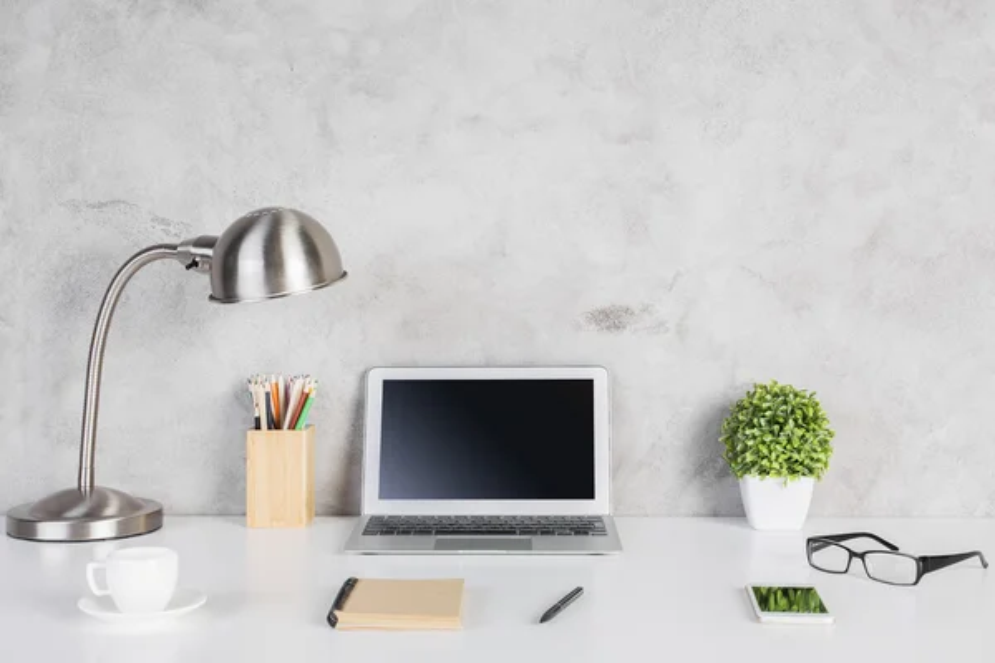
Of the kraft paper notepad and the wooden pencil holder, nearest the camera position is the kraft paper notepad.
Comparing the laptop keyboard with the white saucer, the nearer to the camera is the white saucer.
The laptop lies at roughly 1.87 m from the camera.
The range from the camera to the eyeglasses is 1.69 m.
The camera is separated from point <941, 22> by 1.91 m.
Measured in 3D, the distance from the laptop at <488, 463> to the kraft paper notepad at <398, 605> is 0.40 m.
A string stretched from the wooden pencil holder at <281, 478> to the laptop keyboard at <486, 526> would measure 0.25 m.
